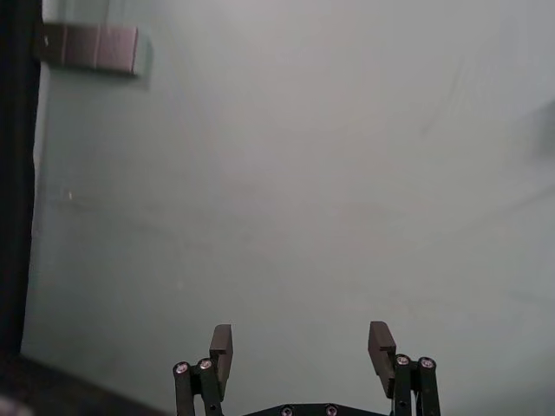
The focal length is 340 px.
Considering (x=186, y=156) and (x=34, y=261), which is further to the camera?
(x=34, y=261)

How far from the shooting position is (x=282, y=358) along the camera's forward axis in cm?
70.5

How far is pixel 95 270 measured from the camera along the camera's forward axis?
2.627 ft

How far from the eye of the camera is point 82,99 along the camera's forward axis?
781 mm

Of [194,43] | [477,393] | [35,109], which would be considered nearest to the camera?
[477,393]

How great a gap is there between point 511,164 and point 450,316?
29.0cm

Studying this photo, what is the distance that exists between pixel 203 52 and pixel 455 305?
27.39 inches

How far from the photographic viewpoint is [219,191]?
71.4 centimetres

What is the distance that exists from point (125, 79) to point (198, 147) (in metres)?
0.233

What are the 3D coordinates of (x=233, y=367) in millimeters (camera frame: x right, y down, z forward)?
(-93, 343, 732)

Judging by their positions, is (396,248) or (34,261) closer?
(396,248)

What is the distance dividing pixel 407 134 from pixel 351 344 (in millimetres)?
415

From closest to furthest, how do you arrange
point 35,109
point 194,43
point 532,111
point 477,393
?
point 532,111 → point 477,393 → point 194,43 → point 35,109

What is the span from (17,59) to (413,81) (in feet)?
2.731

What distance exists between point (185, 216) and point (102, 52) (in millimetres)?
387

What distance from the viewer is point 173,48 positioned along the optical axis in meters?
0.716

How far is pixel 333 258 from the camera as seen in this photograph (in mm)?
666

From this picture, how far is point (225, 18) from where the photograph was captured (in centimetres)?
68.4

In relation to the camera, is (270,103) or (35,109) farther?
(35,109)

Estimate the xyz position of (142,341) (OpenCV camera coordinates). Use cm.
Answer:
(-30.9, 30.7, 78.2)

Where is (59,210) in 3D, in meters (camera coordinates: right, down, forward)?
(-0.525, 0.003, 0.817)

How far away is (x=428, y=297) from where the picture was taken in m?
0.628

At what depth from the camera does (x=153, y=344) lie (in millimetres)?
775
